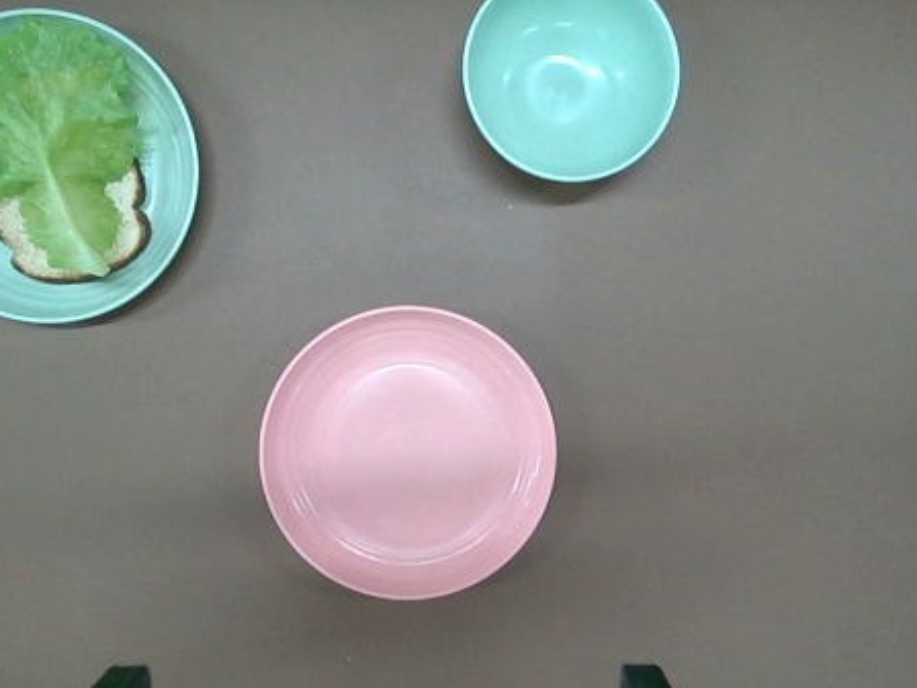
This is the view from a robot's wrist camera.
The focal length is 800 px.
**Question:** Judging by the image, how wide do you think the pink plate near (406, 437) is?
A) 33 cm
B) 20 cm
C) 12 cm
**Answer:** B

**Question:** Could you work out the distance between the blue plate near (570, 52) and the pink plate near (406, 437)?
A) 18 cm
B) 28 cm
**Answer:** B

